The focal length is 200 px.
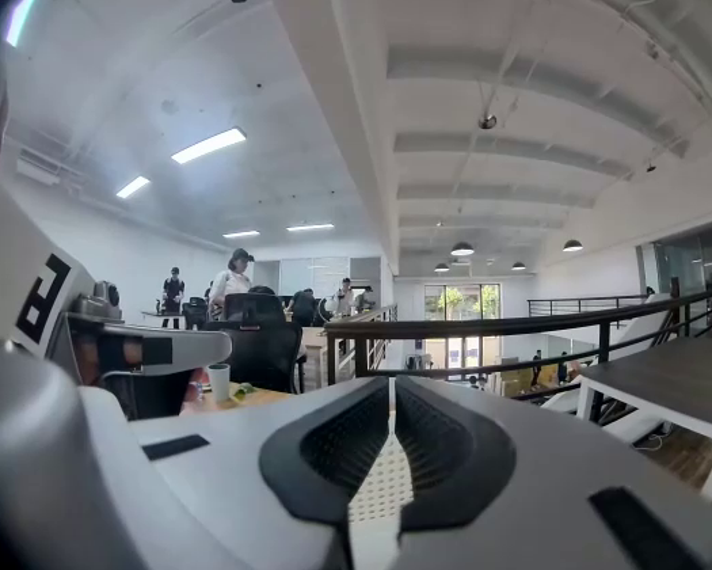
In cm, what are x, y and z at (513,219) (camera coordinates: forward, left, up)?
(469.3, -443.6, 189.5)

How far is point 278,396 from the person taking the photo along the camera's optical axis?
729 mm

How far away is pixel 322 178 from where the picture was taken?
13.483 ft

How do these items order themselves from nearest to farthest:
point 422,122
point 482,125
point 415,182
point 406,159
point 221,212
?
point 482,125 < point 422,122 < point 406,159 < point 415,182 < point 221,212

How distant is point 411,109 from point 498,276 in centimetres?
569.7

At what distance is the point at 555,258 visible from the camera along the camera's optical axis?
447.8cm

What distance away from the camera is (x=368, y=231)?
18.486 ft

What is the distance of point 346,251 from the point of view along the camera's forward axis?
580.4cm

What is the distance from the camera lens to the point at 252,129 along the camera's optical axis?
2.649 meters

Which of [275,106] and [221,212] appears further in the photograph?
[221,212]

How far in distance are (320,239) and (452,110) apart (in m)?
4.625

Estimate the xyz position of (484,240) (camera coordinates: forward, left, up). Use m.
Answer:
(5.750, -4.106, 1.424)

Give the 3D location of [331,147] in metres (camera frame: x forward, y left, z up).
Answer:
(3.140, 0.480, 2.315)

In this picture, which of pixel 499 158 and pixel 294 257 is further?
pixel 294 257

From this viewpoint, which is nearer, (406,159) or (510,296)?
(406,159)

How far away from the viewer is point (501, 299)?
226.34 inches

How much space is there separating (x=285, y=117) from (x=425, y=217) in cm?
430.9

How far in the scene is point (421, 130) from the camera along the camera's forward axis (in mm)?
2620

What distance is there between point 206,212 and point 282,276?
304.0 centimetres

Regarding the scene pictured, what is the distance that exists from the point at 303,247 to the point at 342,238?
123.1cm

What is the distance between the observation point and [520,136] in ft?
7.219

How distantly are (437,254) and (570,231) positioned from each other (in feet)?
13.730

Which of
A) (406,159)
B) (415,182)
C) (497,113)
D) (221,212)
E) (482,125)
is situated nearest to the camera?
(482,125)
